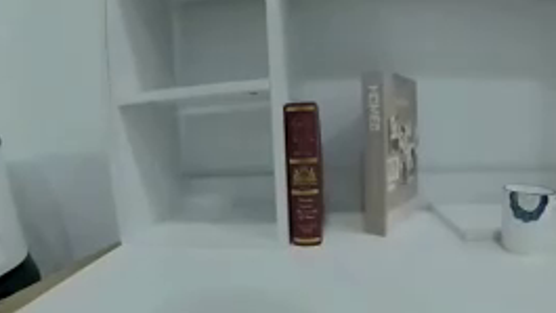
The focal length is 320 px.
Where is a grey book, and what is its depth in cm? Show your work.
Location: (387, 152)
Endpoints: (391, 74), (391, 225)
Size in the image = 225 − 74 = 151 px
Physical size ≈ 26.3 cm
Depth = focal length × physical size / size in the image = 320 × 26.3 / 151 = 55.7 cm
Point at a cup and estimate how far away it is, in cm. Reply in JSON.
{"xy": [523, 211], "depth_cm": 38.6}
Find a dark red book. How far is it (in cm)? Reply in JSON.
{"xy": [303, 173], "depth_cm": 48.5}
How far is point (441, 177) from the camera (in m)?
0.668
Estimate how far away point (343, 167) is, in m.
0.707
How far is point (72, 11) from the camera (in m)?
0.746
